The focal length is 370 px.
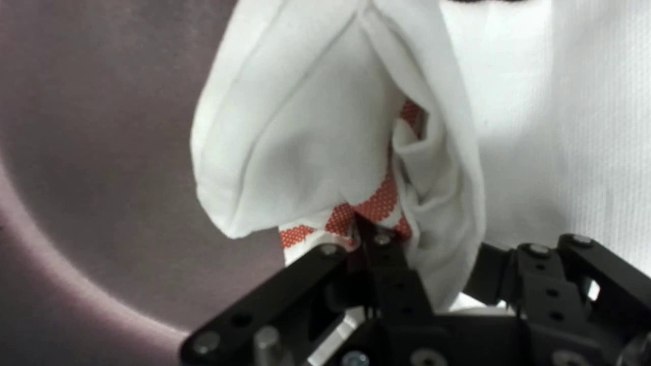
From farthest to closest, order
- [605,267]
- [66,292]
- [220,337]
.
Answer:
[66,292], [605,267], [220,337]

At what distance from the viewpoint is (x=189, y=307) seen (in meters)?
0.189

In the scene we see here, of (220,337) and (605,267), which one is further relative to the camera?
(605,267)

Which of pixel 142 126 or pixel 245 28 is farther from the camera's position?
pixel 142 126

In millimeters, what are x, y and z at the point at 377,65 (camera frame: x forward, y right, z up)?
(123, 17, 39)

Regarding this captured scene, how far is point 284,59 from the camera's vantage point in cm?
12.2

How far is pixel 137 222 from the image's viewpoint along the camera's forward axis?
171 millimetres

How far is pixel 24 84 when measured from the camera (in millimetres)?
147

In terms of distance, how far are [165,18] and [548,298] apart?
157 mm

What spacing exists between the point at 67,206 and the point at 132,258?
36 mm

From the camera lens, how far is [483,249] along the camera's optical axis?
0.421ft

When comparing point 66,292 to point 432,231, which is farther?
point 66,292

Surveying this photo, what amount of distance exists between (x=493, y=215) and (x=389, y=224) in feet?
0.160

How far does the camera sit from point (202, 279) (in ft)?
0.607

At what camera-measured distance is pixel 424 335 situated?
0.260ft

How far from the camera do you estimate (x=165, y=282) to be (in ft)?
0.602

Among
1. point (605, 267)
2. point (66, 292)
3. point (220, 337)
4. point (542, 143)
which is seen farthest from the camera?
point (66, 292)

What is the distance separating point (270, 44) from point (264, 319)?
84 millimetres

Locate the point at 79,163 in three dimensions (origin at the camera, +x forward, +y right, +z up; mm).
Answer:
(160, -106, 9)

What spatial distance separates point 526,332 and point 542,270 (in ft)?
0.110

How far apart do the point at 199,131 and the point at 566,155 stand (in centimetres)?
13.5

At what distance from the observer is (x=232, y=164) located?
13.3cm

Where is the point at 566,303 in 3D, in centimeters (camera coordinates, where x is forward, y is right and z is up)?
(8.9, 5.7, -2.9)
